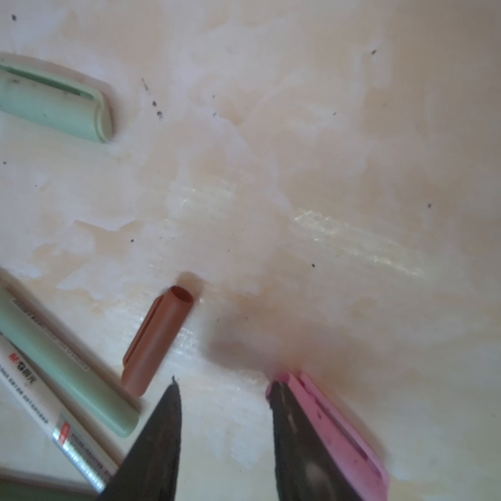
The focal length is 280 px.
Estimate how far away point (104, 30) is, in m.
0.101
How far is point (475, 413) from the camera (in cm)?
10.2
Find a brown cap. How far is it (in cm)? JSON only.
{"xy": [157, 342], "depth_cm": 10.6}
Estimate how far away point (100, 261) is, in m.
0.114
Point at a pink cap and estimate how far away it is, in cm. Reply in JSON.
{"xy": [337, 425], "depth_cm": 10.5}
